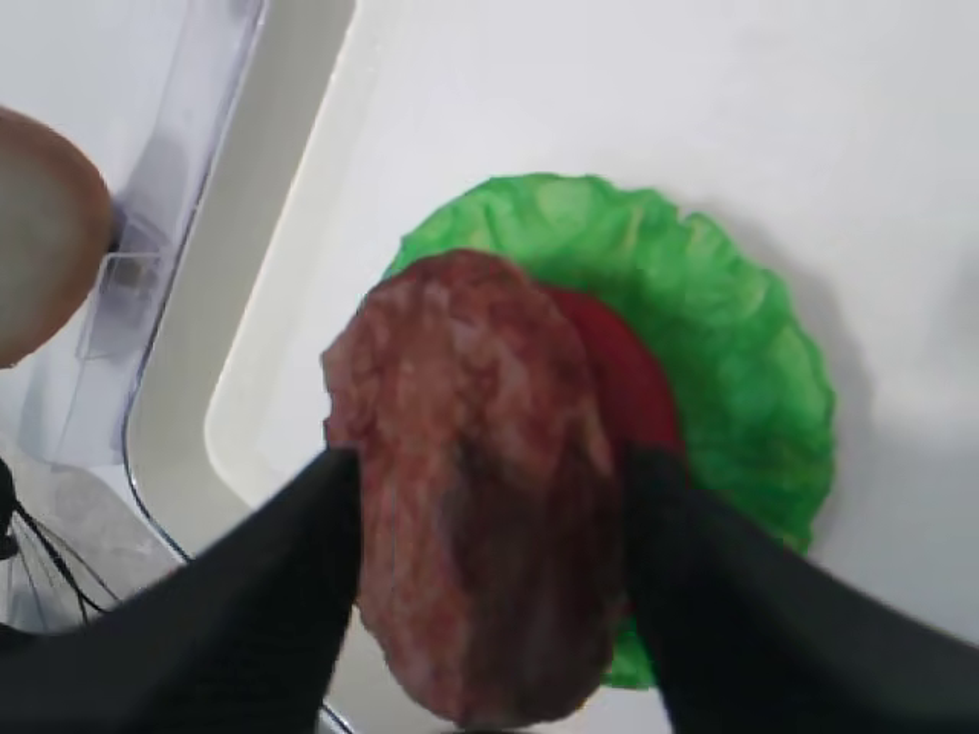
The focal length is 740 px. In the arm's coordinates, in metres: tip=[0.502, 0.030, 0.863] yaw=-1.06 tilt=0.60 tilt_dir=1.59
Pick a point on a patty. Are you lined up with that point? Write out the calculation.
Patty: pixel (473, 535)
Where the gripper would land, going straight down: (491, 496)
Offset right in the picture ≈ 0.003 m
Offset up in the picture ≈ -0.002 m
Picture right, in the arm's axes = (cos(yaw), sin(yaw)) = (cos(-1.06), sin(-1.06)) = (0.489, -0.872)
Picture up, in the arm's axes = (-sin(yaw), cos(yaw)) = (0.872, 0.489)
Move = offset right × picture right + offset up × picture up = 0.003 × (0.489, -0.872) + (-0.002) × (0.872, 0.489) = (0.000, -0.004) m
Goal = tip + move = (0.502, 0.030) + (0.000, -0.004) = (0.502, 0.026) m
Length of the move = √(0.000² + (-0.004)²) = 0.004 m
Lined up (within 0.02 m)? 0.004 < 0.02, so yes
